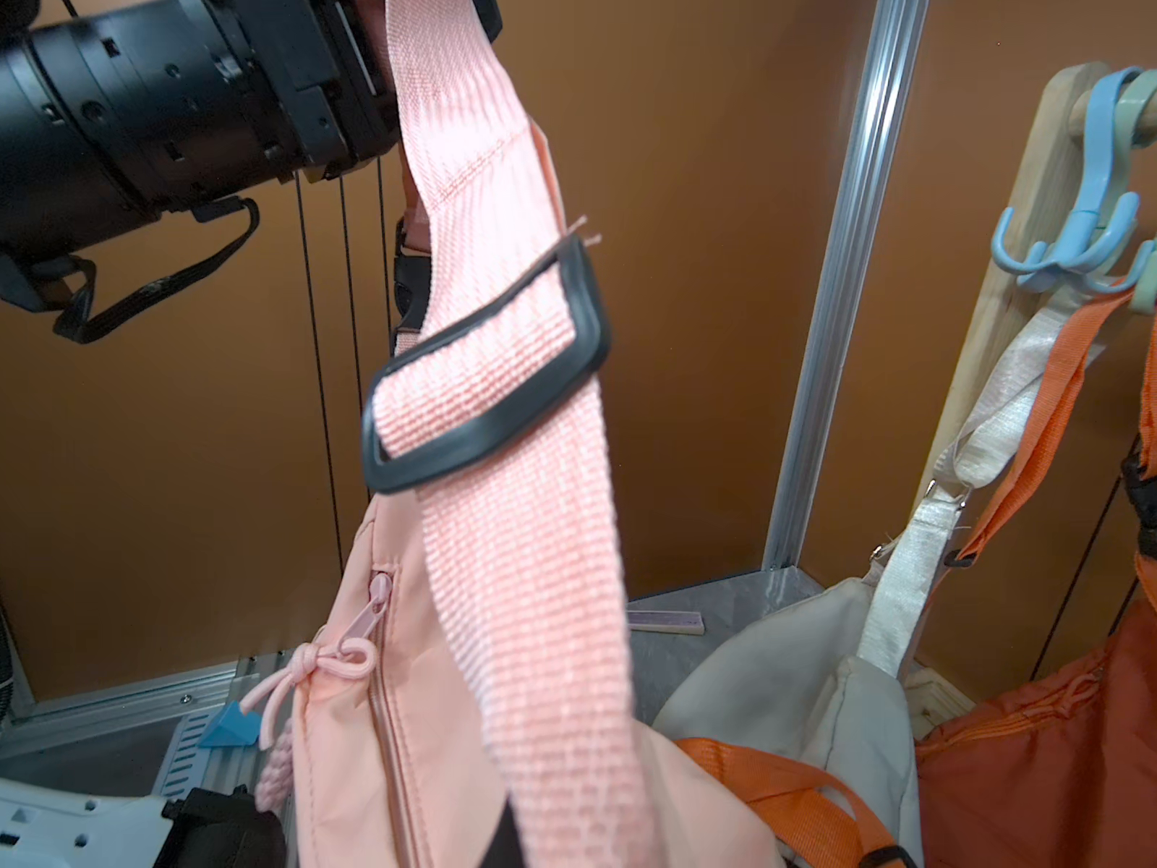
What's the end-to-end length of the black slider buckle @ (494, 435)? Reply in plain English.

Roughly 4.5 centimetres at its longest.

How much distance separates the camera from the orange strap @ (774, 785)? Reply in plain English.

Estimated at 32.5 centimetres.

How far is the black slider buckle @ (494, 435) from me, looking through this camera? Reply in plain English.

I'd say 6.9 centimetres.

